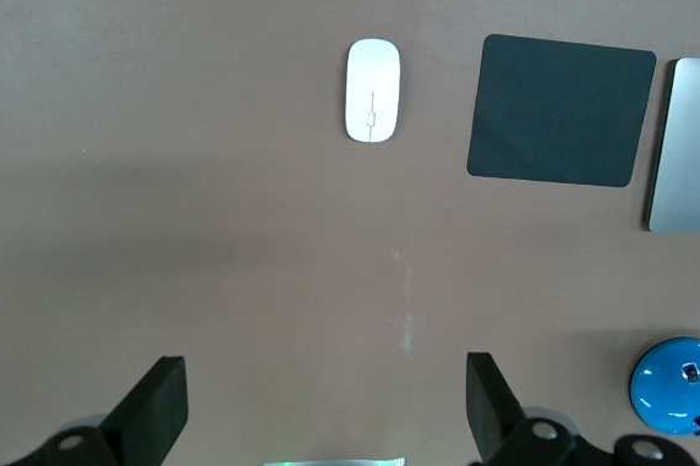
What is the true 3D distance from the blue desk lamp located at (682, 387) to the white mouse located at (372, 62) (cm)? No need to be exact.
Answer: 59 centimeters
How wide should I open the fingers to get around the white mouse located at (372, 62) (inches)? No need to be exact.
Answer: 2 inches
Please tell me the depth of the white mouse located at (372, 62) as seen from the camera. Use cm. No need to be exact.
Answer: 52 centimeters
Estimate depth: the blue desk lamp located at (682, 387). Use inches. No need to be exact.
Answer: 25 inches
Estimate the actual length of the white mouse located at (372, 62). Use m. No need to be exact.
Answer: 0.11 meters
